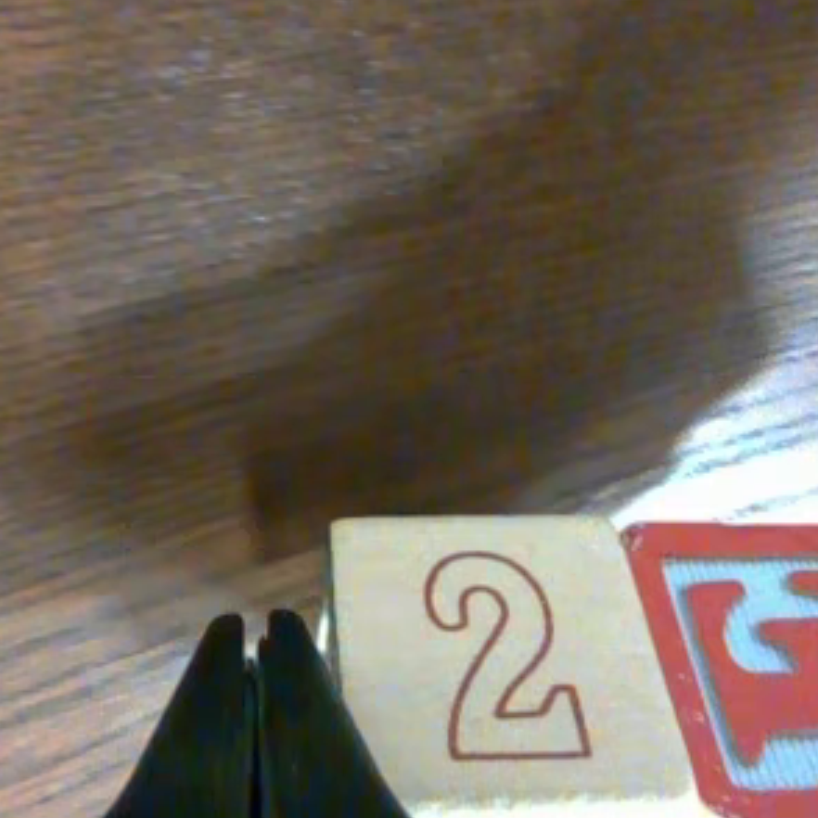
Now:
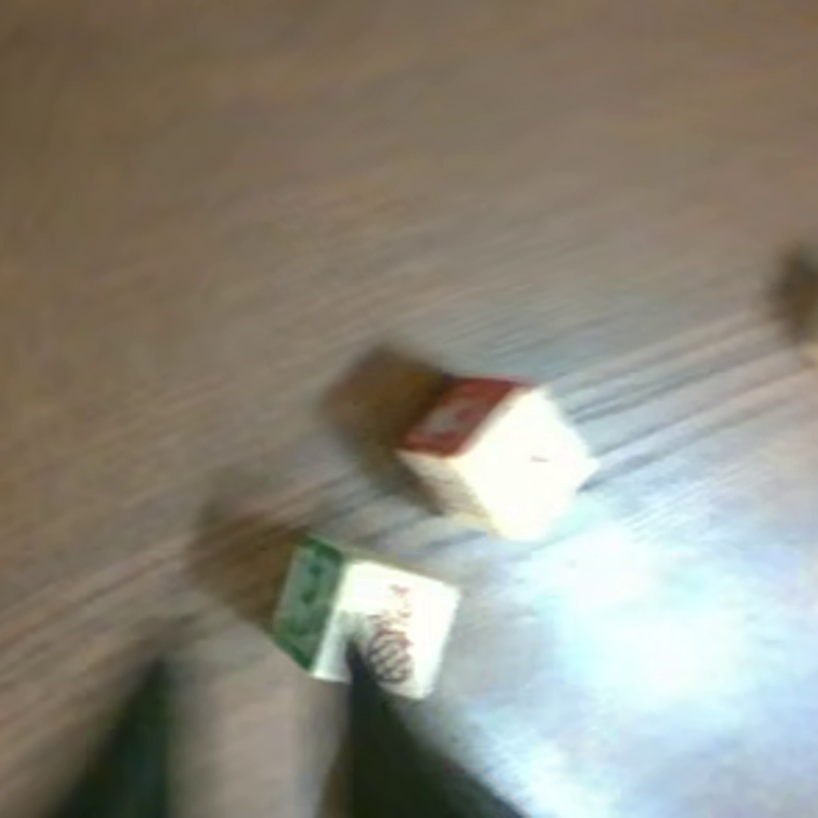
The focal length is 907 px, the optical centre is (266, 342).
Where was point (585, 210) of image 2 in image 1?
out of view
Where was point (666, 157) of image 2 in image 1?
out of view
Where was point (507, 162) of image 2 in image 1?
out of view
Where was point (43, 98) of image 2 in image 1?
out of view
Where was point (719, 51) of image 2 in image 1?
out of view
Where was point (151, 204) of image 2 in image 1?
out of view
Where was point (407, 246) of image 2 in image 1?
out of view
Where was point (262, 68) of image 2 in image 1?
out of view
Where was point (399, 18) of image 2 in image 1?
out of view
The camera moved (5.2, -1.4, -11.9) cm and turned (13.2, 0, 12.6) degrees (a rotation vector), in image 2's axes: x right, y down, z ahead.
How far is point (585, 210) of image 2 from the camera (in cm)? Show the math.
Same point in image 1: out of view, so can't triangulate
Estimated depth ≈ 27.9 cm
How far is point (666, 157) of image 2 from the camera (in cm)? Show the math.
Same point in image 1: out of view, so can't triangulate
Estimated depth ≈ 29.2 cm
